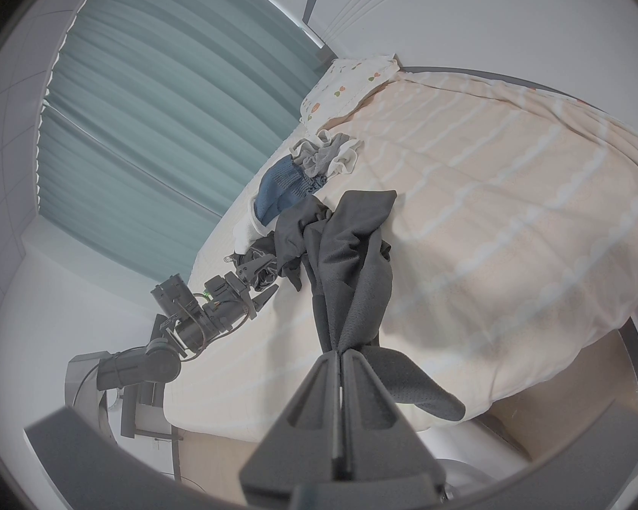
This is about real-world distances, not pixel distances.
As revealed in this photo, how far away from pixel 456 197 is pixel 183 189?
2124 millimetres

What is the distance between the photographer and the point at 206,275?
108.0 centimetres

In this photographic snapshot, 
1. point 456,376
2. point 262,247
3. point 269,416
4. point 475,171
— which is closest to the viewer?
point 456,376

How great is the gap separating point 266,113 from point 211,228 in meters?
1.310

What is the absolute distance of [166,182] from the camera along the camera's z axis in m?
1.538

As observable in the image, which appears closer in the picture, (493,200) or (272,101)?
(493,200)

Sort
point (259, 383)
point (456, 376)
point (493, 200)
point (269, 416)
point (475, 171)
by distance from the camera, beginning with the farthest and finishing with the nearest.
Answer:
point (259, 383), point (269, 416), point (475, 171), point (493, 200), point (456, 376)

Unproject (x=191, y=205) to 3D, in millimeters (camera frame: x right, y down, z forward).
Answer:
(-1286, -491, 1754)

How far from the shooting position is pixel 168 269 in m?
2.339

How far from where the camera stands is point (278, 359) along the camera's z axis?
13.59 inches

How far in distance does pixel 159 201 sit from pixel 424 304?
234.0 cm

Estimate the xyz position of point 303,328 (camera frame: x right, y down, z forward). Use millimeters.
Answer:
(-27, 127, 329)

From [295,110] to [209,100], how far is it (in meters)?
0.679

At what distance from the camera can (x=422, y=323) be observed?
0.636 feet

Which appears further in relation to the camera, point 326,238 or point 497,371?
point 326,238

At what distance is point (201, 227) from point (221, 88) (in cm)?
138.4

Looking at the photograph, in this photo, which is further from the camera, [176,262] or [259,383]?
[176,262]

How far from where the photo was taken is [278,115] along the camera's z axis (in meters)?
1.337

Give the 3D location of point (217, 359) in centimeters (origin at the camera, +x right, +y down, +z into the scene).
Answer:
(-32.3, 32.7, 54.1)

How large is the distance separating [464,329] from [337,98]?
29.23 inches

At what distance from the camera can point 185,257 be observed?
2.257m

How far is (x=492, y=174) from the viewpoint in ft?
0.626

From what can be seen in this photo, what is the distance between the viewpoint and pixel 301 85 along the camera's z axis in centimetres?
120.0
